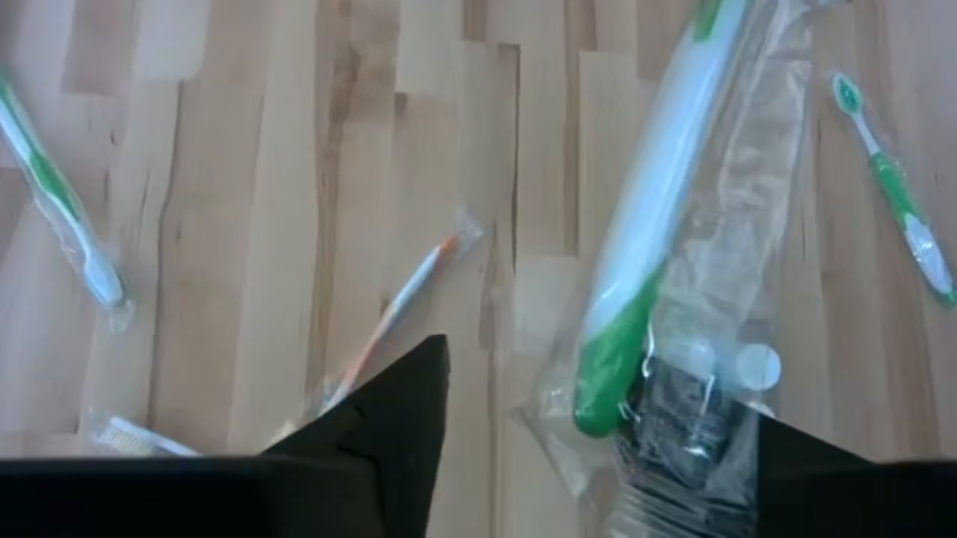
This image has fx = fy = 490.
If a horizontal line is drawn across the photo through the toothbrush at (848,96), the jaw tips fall below it.
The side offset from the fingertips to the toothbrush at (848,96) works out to 263 millimetres right.
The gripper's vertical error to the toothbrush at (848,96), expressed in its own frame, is 58 millimetres up.
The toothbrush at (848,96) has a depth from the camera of 359 millimetres.
